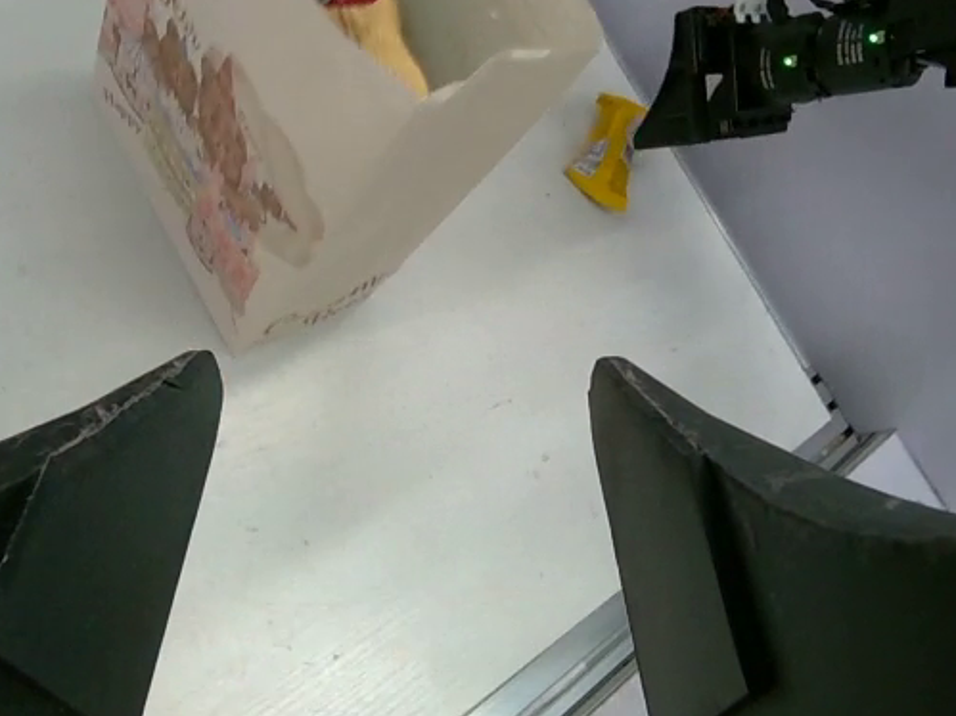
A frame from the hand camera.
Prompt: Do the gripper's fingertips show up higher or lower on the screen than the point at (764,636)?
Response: In the 2D image, the gripper's fingertips appear higher than the point at (764,636).

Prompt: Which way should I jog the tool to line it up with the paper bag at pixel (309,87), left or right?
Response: To grasp the paper bag, the jaws have to slide left.

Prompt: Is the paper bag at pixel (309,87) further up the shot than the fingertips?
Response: Yes.

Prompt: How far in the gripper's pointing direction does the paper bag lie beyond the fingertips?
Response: For the fingertips to be even with the paper bag, the arm must advance 15.9 centimetres.

